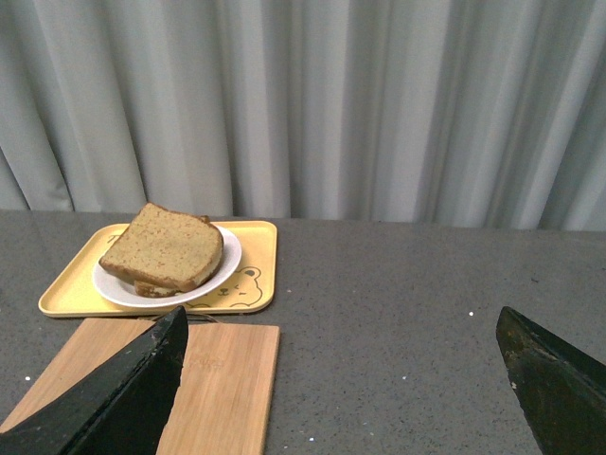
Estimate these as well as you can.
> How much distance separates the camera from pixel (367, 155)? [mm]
About 689 millimeters from the camera.
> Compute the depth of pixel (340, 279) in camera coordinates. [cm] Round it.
Roughly 56 centimeters.
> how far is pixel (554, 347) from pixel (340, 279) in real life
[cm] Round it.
My estimate is 48 centimeters.
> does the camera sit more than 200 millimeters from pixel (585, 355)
No.
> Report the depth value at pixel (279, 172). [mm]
About 687 millimeters from the camera.
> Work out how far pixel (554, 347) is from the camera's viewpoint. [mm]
It's roughly 81 millimeters from the lens.
